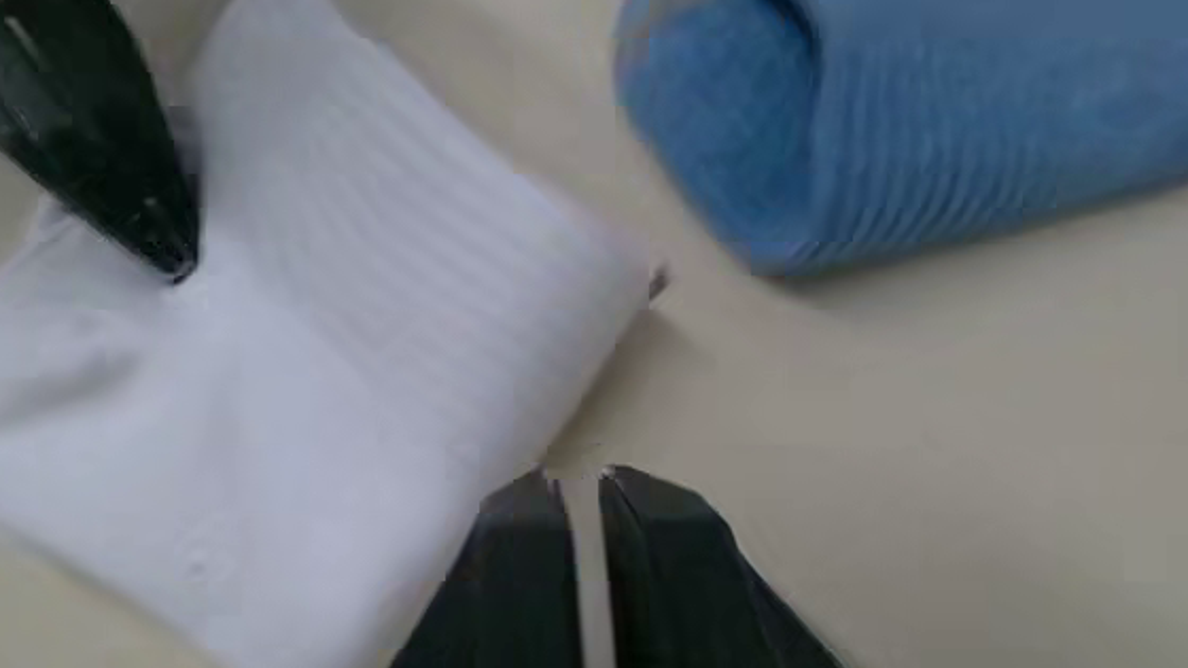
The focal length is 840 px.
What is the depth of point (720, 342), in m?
0.132
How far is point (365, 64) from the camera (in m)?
0.135
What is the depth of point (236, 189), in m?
0.146
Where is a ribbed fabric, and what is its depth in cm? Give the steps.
Pixel: (261, 444)
Edge pixels: (97, 578), (464, 130)
Size in pixels = √((464 − 97)² + (578 − 130)²) = 579 px
True size ≈ 8.7 cm
Distance = focal length × true size / size in pixels = 840 × 8.7 / 579 = 12.6 cm
